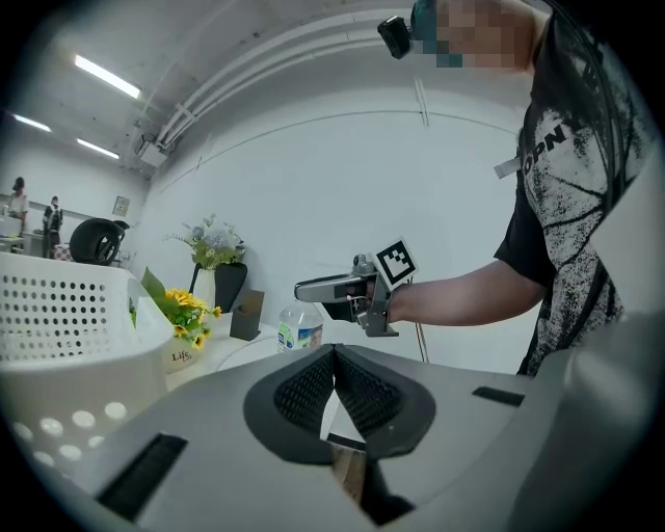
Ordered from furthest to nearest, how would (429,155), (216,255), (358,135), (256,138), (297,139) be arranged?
(256,138) > (297,139) > (358,135) > (429,155) > (216,255)

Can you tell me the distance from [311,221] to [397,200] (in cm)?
48.4

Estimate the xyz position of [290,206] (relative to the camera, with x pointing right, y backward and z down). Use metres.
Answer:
(-0.264, -0.930, -0.386)

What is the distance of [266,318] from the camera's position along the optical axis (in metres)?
0.92

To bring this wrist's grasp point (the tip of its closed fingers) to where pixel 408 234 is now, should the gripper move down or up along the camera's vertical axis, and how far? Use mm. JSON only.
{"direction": "up", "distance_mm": 216}

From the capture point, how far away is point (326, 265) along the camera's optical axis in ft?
2.71

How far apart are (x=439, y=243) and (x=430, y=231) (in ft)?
0.24

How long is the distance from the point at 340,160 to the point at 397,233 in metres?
0.57

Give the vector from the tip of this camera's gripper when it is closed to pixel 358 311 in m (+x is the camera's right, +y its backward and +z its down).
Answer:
(0.037, -0.150, 0.021)

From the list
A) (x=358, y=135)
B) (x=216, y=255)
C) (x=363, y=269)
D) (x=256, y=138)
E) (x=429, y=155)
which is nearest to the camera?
(x=363, y=269)

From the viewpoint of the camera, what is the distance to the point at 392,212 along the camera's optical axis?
2.437ft

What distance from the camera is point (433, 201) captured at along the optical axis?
26.83 inches

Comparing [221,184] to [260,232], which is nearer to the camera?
[260,232]

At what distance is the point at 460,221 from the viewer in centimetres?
63.5

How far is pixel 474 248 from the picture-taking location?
0.61 m

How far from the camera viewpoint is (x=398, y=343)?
68.6 cm

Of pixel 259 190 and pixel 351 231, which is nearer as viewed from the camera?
pixel 351 231

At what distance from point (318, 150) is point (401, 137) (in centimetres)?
53.7

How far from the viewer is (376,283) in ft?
0.73

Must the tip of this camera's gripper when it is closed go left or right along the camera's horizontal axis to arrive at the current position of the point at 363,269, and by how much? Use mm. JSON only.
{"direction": "right", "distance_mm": 42}

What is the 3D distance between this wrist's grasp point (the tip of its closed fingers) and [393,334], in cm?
17.8

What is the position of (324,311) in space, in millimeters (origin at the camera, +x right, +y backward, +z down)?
(-41, -806, 229)

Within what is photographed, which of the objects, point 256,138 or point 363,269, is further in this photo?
point 256,138

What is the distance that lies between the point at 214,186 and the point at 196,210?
0.35 m

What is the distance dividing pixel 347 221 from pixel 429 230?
417 mm

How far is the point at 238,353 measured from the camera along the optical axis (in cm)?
37.4

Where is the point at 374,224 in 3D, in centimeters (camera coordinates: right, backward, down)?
(21.3, -76.6, -21.7)
